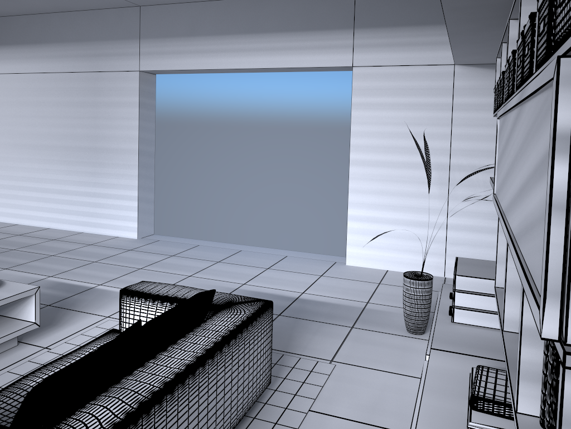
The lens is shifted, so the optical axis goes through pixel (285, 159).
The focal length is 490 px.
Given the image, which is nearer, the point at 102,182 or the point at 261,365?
the point at 261,365

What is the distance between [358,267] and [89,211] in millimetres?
3805

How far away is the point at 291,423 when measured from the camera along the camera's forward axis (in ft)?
8.22

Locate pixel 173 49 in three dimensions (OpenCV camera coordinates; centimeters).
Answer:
(-142, -139, 623)

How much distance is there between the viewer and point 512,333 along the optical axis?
1.73 meters

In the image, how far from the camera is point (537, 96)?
96 centimetres

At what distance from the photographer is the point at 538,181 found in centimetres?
88

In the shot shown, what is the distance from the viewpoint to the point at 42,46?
6.99 metres

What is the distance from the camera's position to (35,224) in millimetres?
7185

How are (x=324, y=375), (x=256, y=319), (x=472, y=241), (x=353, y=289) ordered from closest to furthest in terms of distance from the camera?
(x=256, y=319)
(x=324, y=375)
(x=353, y=289)
(x=472, y=241)

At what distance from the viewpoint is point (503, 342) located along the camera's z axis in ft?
5.42

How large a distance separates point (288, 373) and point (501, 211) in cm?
188

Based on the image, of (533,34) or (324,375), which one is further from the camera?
(324,375)

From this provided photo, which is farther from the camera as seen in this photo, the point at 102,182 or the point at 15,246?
the point at 102,182

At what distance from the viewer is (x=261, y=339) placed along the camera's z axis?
2.59 meters

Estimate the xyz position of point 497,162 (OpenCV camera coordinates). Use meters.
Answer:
(0.95, 0.01, 2.21)

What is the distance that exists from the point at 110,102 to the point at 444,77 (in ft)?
14.0

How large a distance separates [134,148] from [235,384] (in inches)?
185

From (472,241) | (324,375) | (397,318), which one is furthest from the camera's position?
(472,241)

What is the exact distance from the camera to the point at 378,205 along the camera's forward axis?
5397 mm

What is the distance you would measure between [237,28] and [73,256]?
327 centimetres

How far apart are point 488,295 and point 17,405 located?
232 cm

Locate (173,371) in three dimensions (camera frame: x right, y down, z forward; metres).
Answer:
(-0.43, 0.82, 1.91)
